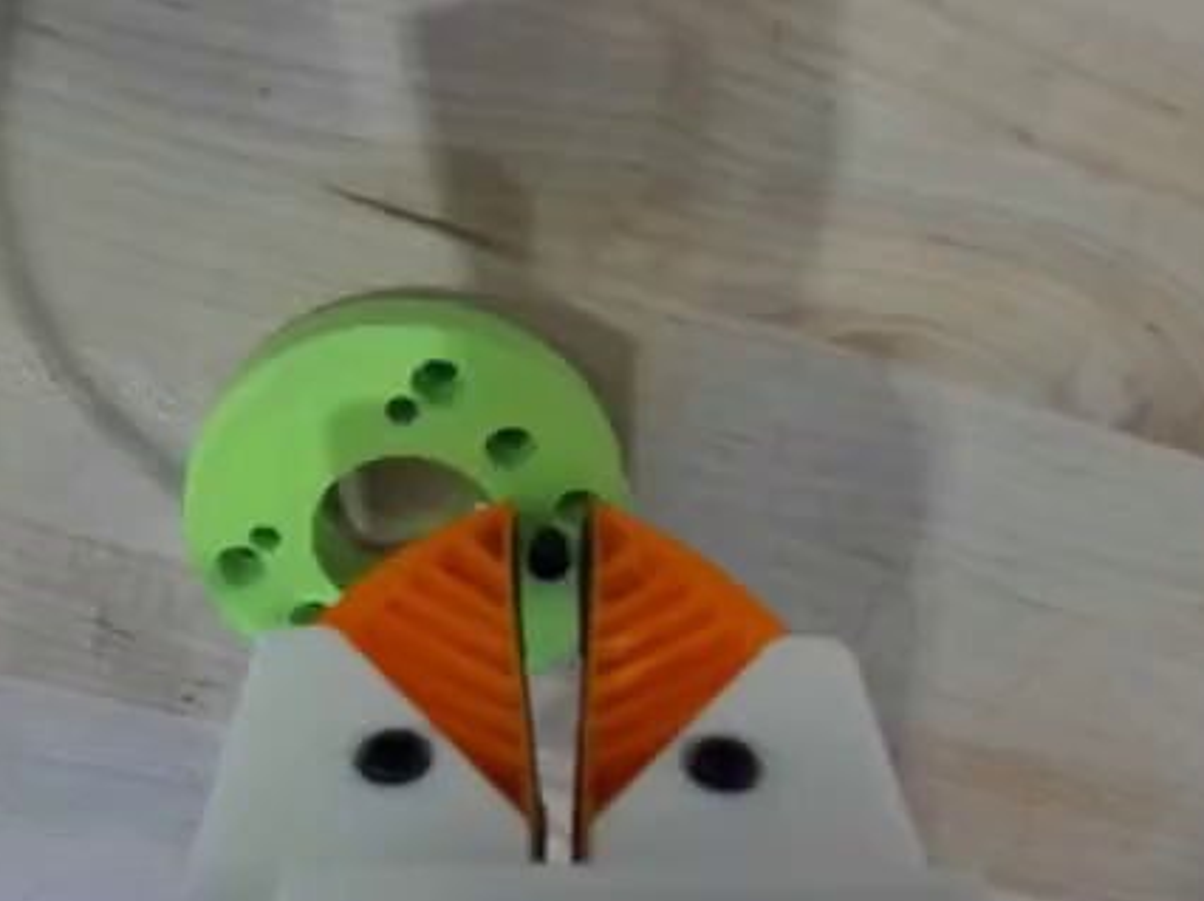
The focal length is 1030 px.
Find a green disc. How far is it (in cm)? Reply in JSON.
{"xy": [397, 382], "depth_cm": 18.8}
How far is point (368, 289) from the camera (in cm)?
20.1
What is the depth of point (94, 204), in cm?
19.1
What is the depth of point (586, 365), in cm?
21.0
